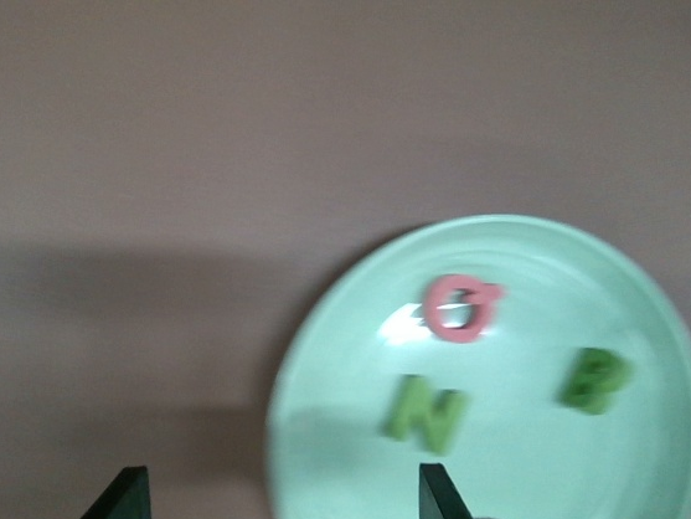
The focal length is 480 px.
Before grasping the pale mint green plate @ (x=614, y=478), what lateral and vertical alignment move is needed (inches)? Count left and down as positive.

[-6.1, 1.3]

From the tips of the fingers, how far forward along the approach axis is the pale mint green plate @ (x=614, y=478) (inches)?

2.3

